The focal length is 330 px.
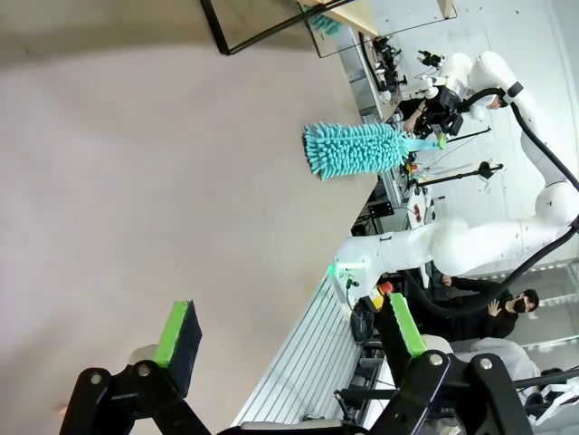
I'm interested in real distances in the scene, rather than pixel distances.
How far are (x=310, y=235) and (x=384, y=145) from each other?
0.897 ft

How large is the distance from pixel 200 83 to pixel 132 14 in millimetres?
126

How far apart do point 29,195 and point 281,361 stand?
1.959ft

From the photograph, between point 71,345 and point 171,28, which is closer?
point 71,345

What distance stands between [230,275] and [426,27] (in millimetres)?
3327

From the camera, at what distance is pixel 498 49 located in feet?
7.91

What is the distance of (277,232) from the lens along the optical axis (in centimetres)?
47.0

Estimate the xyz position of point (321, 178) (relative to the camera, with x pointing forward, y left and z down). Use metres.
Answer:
(0.623, -0.062, -0.085)

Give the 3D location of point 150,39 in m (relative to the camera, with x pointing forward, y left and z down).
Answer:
(0.309, 0.157, -0.207)

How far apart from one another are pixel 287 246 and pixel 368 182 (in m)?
0.49

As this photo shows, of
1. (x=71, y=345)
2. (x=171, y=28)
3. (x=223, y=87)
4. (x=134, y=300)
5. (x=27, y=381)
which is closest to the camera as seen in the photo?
(x=27, y=381)

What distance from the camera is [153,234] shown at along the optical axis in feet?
0.95

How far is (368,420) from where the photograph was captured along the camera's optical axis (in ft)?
2.55

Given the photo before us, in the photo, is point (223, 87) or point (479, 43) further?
point (479, 43)

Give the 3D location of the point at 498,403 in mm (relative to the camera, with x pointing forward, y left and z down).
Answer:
(70, -59, 52)

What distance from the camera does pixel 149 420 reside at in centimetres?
24.0

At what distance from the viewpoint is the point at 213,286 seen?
0.35 metres

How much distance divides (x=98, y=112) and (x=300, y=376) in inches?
26.81

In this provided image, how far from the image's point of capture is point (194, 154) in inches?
13.84

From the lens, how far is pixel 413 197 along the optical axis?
7.485 feet

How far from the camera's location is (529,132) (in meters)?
0.67

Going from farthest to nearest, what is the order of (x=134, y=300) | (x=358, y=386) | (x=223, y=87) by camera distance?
(x=358, y=386) > (x=223, y=87) > (x=134, y=300)
